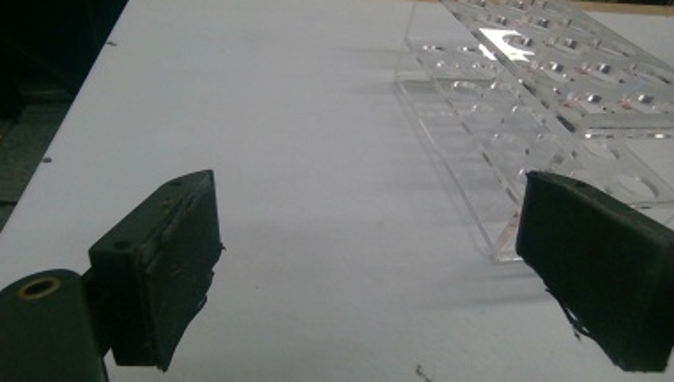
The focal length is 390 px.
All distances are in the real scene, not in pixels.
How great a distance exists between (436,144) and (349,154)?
0.055 metres

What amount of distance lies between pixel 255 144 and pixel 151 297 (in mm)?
148

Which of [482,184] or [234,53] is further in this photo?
[234,53]

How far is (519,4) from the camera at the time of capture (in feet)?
0.689

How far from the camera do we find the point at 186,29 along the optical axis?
0.291 m

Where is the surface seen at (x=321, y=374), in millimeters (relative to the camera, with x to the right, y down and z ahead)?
(-5, 60, 127)

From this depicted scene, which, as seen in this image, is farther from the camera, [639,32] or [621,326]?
[639,32]

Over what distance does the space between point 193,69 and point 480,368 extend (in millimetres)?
234

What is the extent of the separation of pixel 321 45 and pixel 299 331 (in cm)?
23.2

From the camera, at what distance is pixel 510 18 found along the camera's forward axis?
0.191 m

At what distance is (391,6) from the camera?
379 millimetres

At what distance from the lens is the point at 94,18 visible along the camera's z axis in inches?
42.37

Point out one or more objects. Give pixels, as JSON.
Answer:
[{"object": "clear rack", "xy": [565, 78]}]

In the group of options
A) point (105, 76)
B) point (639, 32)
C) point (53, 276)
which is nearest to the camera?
point (53, 276)

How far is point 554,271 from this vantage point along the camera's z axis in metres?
0.091

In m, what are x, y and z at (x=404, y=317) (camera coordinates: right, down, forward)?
(0.025, 0.047, 0.145)

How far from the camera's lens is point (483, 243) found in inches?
6.96

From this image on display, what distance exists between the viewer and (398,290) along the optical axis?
6.03 inches
